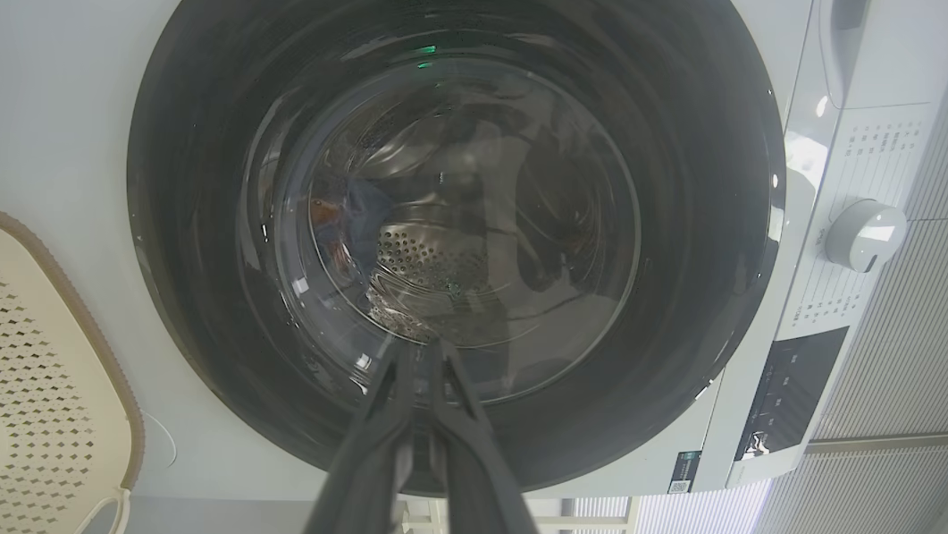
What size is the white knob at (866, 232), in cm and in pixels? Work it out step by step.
Actual size ≈ 5.4 cm
Endpoints: (853, 270), (878, 202)
Size in pixels = √((878 − 853)² + (270 − 202)²) = 72 px
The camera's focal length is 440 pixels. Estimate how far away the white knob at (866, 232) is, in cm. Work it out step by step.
Depth = focal length × actual size / size in pixels = 440 × 5.4 / 72 = 33.0 cm
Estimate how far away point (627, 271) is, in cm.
37.3
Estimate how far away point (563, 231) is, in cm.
38.9
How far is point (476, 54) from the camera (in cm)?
30.9
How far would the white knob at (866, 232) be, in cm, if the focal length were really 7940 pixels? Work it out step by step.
Depth = focal length × actual size / size in pixels = 7940 × 5.4 / 72 = 595.5 cm
